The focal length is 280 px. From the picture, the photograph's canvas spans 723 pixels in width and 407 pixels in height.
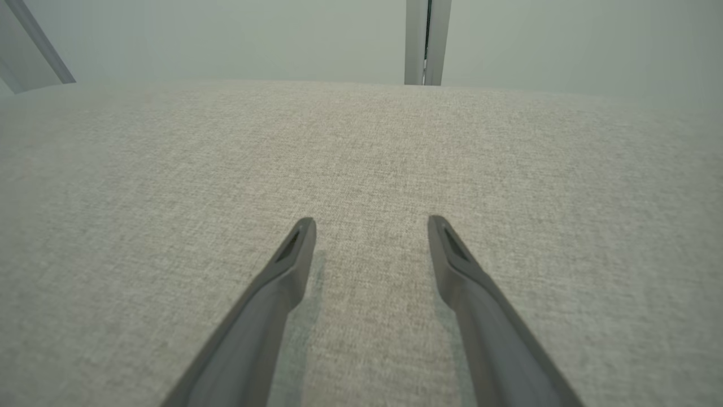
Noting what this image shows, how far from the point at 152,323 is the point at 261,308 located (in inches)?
2.36

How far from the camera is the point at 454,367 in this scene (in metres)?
0.083

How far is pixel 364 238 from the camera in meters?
0.119

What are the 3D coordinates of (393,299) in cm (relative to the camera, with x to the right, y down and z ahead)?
(1.3, 3.5, 9.9)

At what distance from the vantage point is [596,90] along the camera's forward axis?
47.5 centimetres

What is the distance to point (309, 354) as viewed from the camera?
0.288 ft

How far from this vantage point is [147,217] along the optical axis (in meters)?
0.137

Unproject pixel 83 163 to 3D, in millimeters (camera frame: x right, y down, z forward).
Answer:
(-186, -26, 180)

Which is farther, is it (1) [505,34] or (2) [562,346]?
(1) [505,34]

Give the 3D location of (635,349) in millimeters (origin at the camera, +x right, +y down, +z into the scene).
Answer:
(88, 47, 83)

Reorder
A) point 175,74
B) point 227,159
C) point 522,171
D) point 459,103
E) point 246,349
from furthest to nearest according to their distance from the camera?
point 175,74, point 459,103, point 227,159, point 522,171, point 246,349

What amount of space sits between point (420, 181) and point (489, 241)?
0.151 feet

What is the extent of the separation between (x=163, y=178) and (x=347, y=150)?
0.356ft

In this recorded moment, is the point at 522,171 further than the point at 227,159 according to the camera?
No

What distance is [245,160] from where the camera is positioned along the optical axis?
0.168 meters

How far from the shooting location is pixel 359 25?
1.662 ft

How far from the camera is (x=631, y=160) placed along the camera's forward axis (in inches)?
6.05

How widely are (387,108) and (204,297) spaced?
17.5 centimetres

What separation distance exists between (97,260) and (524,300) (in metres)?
0.177

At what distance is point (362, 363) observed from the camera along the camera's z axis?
0.085m

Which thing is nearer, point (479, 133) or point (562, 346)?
point (562, 346)

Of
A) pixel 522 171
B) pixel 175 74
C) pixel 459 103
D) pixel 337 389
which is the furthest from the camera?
pixel 175 74

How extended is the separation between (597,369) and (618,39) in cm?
57.3
